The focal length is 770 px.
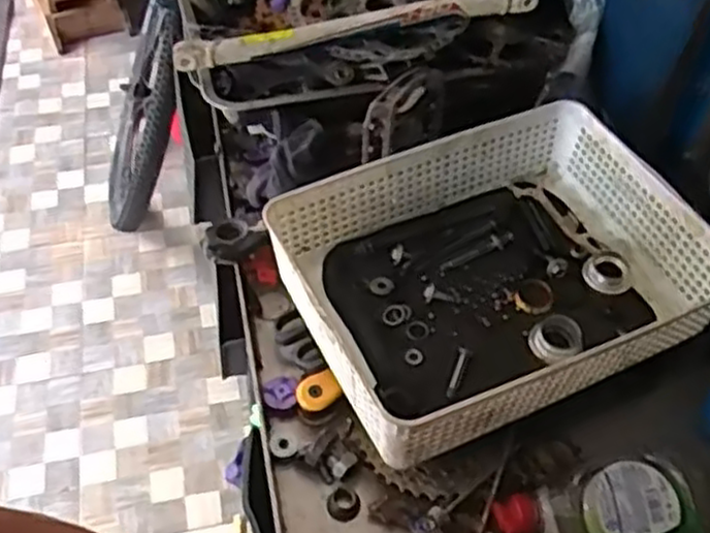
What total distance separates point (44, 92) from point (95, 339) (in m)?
0.894

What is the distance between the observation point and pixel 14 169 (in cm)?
200.9

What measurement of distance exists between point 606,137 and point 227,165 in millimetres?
404

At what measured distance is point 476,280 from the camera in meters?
0.690

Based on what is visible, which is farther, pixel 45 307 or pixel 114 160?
pixel 114 160

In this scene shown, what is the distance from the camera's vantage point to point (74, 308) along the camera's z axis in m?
1.764

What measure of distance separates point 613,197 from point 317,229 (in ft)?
0.918

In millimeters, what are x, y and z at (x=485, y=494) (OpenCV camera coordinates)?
(103, 179, 606)

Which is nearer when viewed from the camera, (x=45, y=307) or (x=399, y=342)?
(x=399, y=342)

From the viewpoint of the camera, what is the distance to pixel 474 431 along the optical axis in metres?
0.580

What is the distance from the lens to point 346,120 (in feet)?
2.635

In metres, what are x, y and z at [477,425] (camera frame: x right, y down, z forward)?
(0.091, 0.118, 0.571)

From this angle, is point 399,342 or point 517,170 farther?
point 517,170

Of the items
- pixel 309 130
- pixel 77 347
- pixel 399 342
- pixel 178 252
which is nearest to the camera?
pixel 399 342

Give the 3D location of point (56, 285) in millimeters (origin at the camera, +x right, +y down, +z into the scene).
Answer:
(-697, 45, 1798)

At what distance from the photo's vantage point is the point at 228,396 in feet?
5.307

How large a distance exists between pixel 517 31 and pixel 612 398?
1.308 feet

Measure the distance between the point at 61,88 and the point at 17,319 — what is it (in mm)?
812

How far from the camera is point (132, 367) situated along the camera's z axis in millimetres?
1673

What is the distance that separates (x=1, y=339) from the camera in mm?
1694

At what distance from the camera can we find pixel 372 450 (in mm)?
624

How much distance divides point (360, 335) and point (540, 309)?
15.8cm

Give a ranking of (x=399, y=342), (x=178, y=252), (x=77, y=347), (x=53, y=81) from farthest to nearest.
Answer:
(x=53, y=81), (x=178, y=252), (x=77, y=347), (x=399, y=342)
